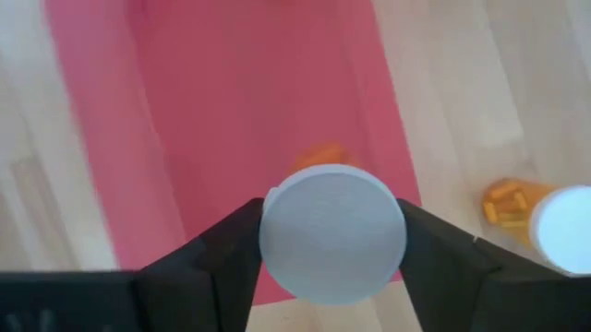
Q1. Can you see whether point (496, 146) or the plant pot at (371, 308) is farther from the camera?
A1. Not in frame.

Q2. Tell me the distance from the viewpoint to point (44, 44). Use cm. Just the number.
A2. 25.7

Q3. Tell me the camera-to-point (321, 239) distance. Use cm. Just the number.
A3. 9.1

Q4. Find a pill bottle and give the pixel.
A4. (333, 233)

